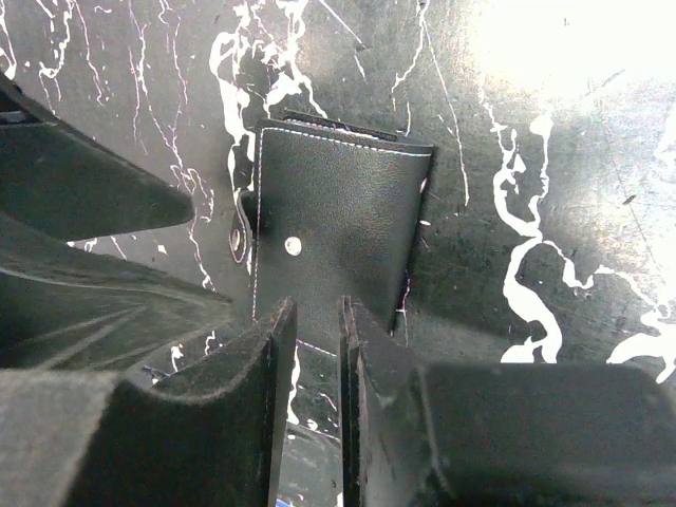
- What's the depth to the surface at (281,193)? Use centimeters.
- 18.4 centimeters
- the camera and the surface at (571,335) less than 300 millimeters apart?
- Yes
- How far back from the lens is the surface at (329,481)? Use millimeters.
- 258 millimeters
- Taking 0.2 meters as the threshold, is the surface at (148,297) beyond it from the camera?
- No
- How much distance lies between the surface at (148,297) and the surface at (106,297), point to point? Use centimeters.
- 1.3 centimeters
